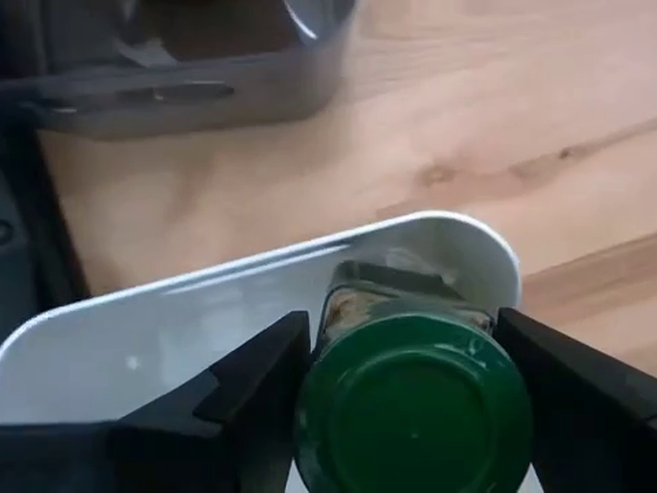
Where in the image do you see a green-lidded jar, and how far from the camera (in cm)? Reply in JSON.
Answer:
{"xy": [411, 410], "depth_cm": 7.5}

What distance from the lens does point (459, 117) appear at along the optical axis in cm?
19.0

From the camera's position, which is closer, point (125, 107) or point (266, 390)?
point (266, 390)

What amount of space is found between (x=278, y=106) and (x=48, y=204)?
0.340 feet

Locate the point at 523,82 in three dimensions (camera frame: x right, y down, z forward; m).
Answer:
(0.085, -0.071, 0.188)

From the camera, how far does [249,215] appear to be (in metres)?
0.195

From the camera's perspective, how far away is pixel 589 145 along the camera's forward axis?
0.615 ft

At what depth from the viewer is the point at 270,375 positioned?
0.238ft

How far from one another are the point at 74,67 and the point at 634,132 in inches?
9.66

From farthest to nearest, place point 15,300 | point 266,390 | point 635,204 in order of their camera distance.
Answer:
point 635,204
point 15,300
point 266,390

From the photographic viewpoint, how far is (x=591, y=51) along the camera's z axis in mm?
187

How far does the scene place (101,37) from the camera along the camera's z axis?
0.197 meters

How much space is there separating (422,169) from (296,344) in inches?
4.96

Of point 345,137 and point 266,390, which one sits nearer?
point 266,390

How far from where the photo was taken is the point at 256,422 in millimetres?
68

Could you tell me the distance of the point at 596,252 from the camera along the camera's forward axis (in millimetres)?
188

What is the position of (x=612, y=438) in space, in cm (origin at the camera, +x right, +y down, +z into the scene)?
(4.0, 2.7, 5.9)
